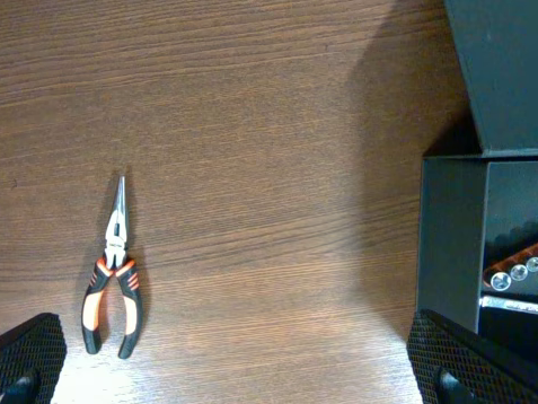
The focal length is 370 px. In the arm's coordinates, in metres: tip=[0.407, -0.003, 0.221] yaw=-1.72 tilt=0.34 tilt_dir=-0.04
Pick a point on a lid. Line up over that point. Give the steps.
Lid: at (525, 38)
Where the gripper would land: (247, 208)
Error right in the picture ≈ 0.196 m
Error up in the picture ≈ 0.131 m
Picture right, in the arm's axes = (cos(yaw), sin(yaw)) = (cos(-1.72), sin(-1.72)) = (-0.149, -0.989)
Picture up, in the arm's axes = (-sin(yaw), cos(yaw)) = (0.989, -0.149)
Move = error right * picture right + error up * picture up = 0.196 * (-0.149, -0.989) + 0.131 * (0.989, -0.149) = (0.100, -0.213) m
Target = tip + move = (0.407, -0.003) + (0.100, -0.213) = (0.507, -0.216) m
Distance to move = sqrt(0.100^2 + (-0.213)^2) = 0.235 m
Lined up to begin with (within 0.02 m)? 0.235 >= 0.02, so no
